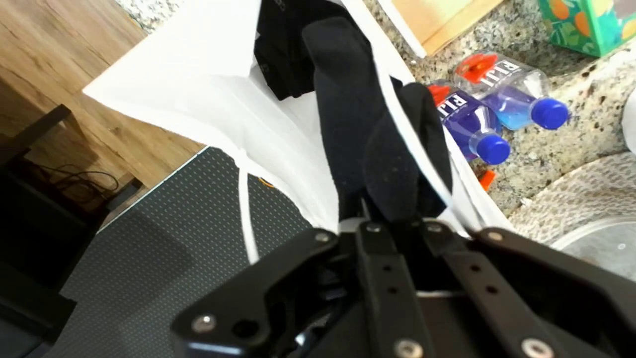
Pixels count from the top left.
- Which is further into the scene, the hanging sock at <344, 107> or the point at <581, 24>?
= point at <581, 24>
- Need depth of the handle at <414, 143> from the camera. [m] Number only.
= 0.14
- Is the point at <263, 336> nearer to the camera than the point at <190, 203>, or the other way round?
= point at <263, 336>
